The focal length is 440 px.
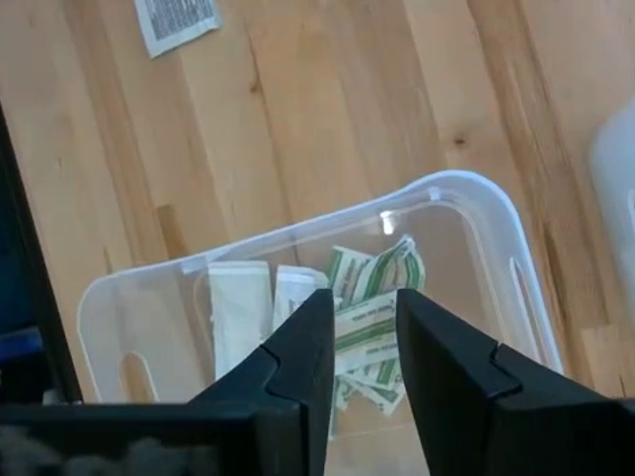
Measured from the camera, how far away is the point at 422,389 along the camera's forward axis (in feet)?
0.28

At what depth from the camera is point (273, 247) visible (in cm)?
26.1

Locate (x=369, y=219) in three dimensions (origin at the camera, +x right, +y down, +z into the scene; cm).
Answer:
(2.9, -1.1, 24.4)

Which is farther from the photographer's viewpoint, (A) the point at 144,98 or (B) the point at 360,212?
(A) the point at 144,98

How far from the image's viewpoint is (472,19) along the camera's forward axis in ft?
0.72

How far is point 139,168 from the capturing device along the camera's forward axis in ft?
0.93

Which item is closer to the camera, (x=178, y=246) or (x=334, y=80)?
(x=334, y=80)

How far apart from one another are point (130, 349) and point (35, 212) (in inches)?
4.54

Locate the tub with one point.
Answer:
(145, 301)

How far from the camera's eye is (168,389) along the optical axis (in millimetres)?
291

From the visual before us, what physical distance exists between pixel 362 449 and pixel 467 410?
211 mm

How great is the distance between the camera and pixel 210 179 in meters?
0.27

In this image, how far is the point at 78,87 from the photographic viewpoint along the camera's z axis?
28.9cm

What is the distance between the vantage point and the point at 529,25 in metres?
0.21

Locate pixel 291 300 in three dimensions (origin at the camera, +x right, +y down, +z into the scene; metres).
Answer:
(-0.014, 0.034, 0.244)

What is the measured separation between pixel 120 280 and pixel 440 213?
163mm

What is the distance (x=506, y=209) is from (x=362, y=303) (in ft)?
0.35
